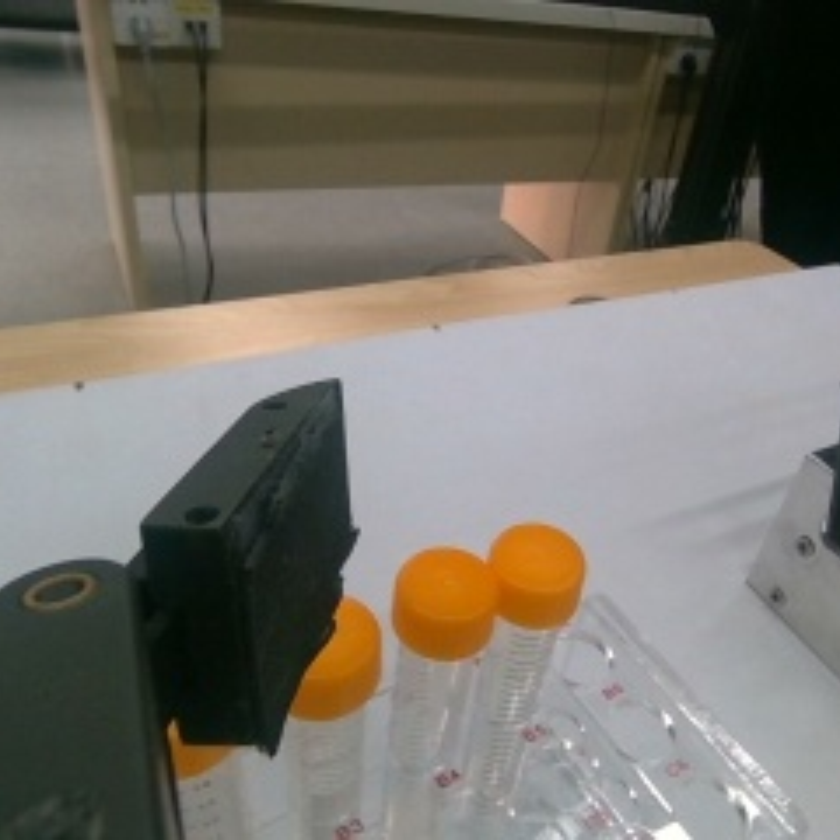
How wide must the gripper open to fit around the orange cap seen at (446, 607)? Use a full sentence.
From the image, the width of the orange cap seen at (446, 607) is estimated at 0.8 inches.
